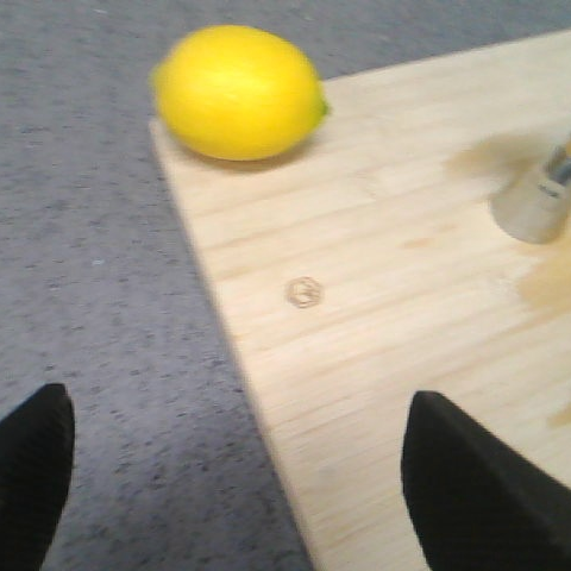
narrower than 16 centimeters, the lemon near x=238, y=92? yes
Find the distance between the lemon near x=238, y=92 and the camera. approx. 272 millimeters
